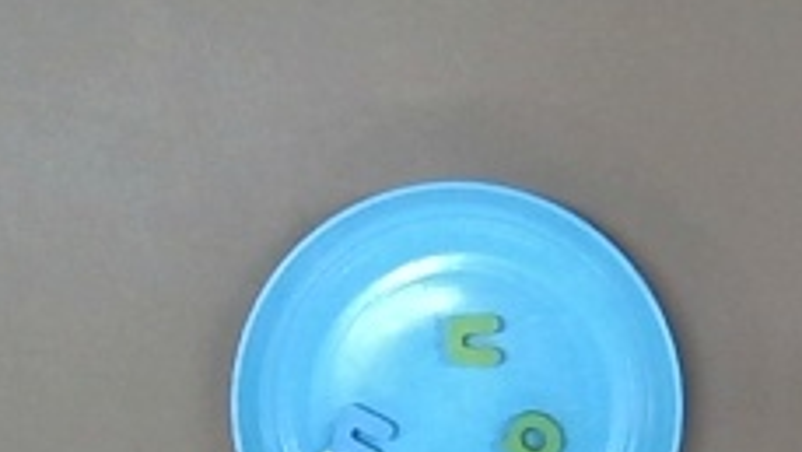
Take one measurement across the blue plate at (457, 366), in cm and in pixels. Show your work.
Actual size ≈ 19.9 cm
Opposite edges: (232, 406), (681, 406)
Size in pixels = 681 − 232 = 449 px
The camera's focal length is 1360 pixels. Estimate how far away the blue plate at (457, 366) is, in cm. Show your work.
Distance from the camera = focal length × actual size / size in pixels = 1360 × 19.9 / 449 = 60.3 cm
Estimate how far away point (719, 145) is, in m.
0.615
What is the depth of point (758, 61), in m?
0.612
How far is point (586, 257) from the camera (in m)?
0.603
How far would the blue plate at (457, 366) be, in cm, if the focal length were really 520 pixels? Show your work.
Distance from the camera = focal length × actual size / size in pixels = 520 × 19.9 / 449 = 23.0 cm
